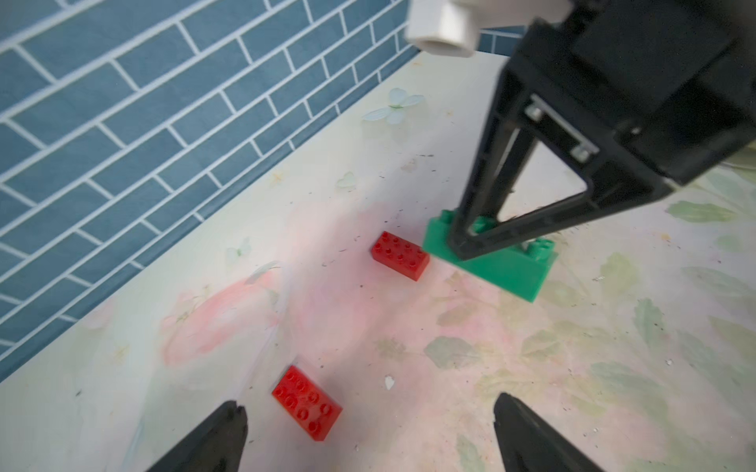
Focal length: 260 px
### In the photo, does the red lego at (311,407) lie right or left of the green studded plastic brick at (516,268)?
left

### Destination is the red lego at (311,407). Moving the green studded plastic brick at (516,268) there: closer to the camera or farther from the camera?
farther

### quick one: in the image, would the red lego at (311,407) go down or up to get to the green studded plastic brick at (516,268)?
up

